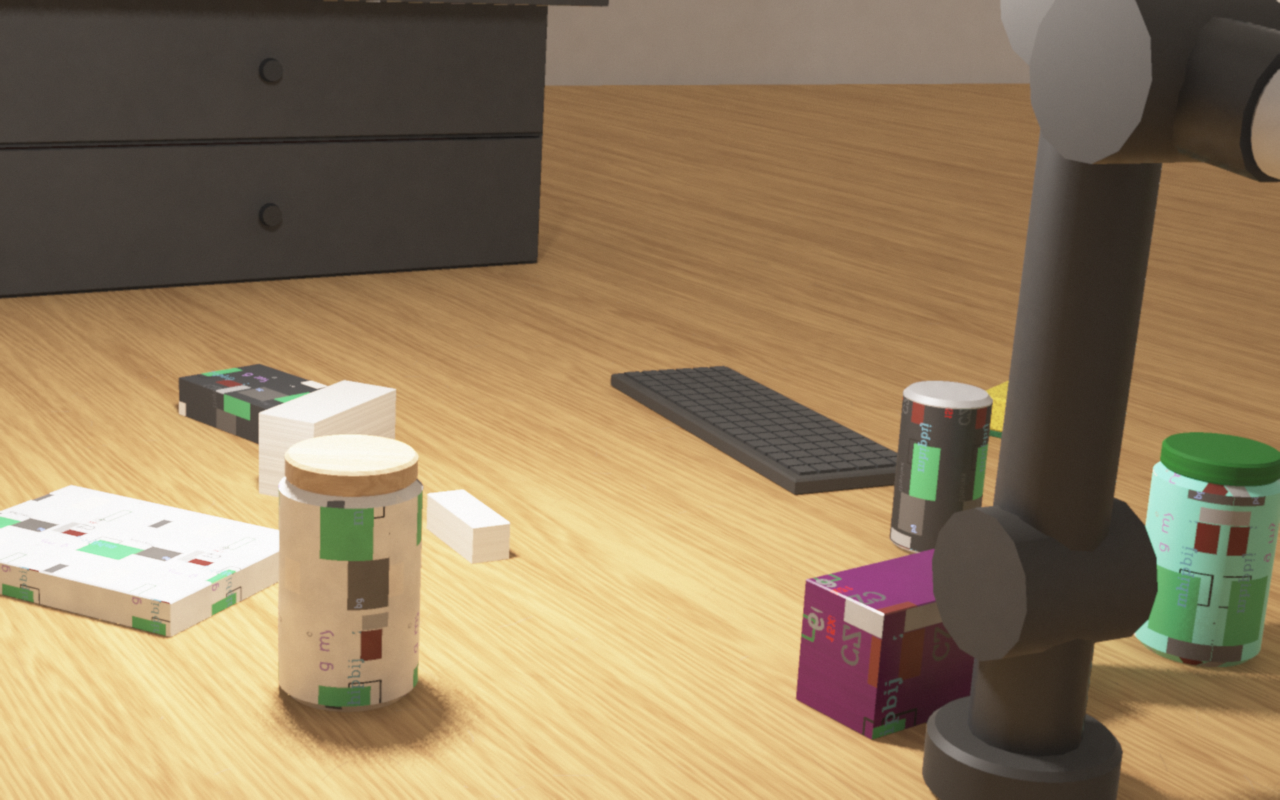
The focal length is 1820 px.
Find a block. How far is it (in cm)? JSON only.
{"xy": [468, 526], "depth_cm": 128.8}
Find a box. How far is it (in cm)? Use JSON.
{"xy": [879, 648], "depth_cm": 103.1}
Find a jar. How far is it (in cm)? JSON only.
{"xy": [349, 572], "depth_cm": 101.6}
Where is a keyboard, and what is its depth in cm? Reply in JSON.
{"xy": [762, 429], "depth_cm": 161.0}
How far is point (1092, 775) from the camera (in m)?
0.94
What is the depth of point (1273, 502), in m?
1.16
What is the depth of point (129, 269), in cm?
208.0
